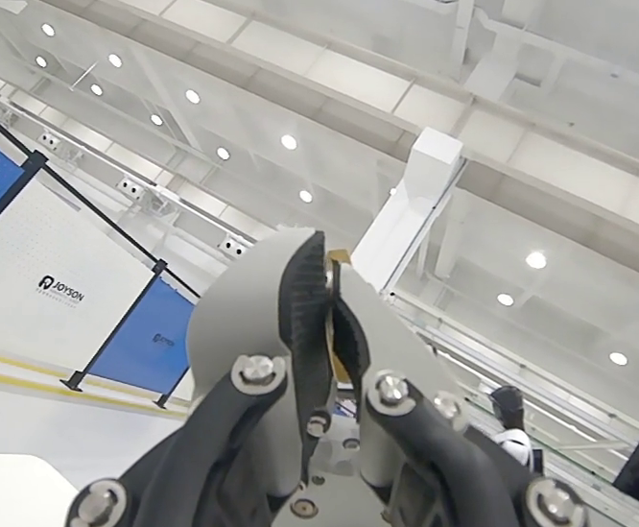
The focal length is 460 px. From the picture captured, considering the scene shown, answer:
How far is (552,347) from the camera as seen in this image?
844.9 centimetres

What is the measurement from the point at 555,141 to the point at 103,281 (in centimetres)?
663.2

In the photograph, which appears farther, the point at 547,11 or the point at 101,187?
the point at 101,187

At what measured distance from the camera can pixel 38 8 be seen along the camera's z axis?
908.0 centimetres

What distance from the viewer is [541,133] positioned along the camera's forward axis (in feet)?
22.891

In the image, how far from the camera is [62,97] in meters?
9.629

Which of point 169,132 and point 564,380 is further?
point 169,132

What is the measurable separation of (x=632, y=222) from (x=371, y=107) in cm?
426.6

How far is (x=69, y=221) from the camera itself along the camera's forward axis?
106.59 inches

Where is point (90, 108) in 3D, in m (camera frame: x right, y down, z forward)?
(-4.687, -3.164, 9.577)

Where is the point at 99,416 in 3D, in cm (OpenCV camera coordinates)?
(-147.0, 101.8, 307.6)

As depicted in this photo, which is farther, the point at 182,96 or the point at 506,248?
the point at 182,96

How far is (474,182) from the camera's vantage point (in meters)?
7.732

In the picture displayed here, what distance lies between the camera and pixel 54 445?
7.538 ft

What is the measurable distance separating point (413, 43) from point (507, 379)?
6.071m

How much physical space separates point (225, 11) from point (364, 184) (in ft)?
13.112

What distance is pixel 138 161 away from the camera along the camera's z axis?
30.090 feet
